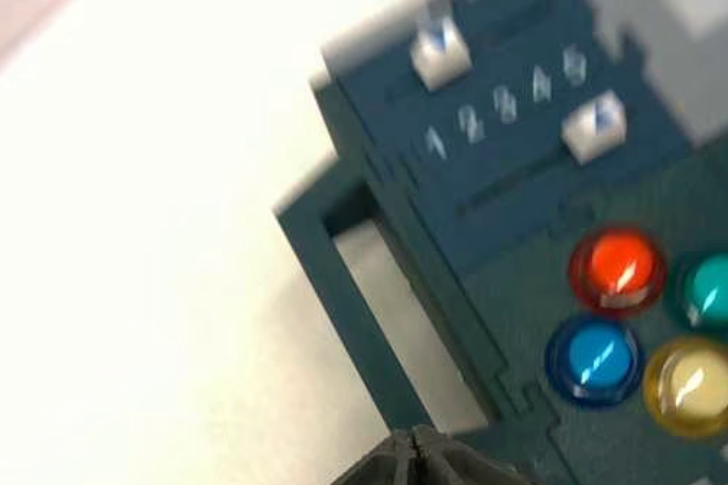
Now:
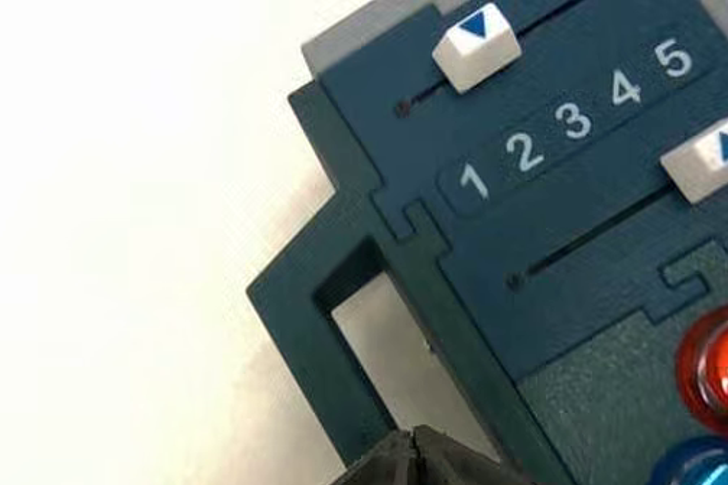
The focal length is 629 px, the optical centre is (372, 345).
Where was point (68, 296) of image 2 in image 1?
[134, 247]
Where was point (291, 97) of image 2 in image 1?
[313, 88]
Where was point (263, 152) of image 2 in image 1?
[290, 143]
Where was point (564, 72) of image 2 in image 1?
[500, 75]
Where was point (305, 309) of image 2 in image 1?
[317, 229]
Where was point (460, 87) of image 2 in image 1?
[430, 88]
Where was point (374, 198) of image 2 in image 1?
[369, 156]
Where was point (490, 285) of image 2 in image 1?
[444, 213]
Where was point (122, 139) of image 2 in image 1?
[182, 131]
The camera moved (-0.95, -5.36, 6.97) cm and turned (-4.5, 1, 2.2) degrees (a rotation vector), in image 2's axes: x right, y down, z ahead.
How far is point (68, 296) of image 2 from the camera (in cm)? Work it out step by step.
Match in image 1: (134, 247)
Lens distortion: small
Corrected for the turn = (134, 247) rotated by (4.5, -1, -2.2) degrees = (113, 205)
Shift in y = 205 − 296 = -91 px
Pixels from centre = 205 − 345 = -140 px
Depth = (focal length × move down − pixels from centre × move ahead) / shift = (629 × (-5.36) − (-140) × 6.97) / (-91) = (-3371.44 − (-975.8)) / (-91) = -2395.64 / (-91) = 26.3 cm
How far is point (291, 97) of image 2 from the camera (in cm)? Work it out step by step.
Match in image 1: (313, 88)
Lens distortion: small
Corrected for the turn = (313, 88) rotated by (4.5, -1, -2.2) degrees = (288, 31)
Shift in y = 31 − 97 = -66 px
Pixels from centre = 31 − 345 = -314 px
Depth = (focal length × move down − pixels from centre × move ahead) / shift = (629 × (-5.36) − (-314) × 6.97) / (-66) = (-3371.44 − (-2188.58)) / (-66) = -1182.86 / (-66) = 17.9 cm
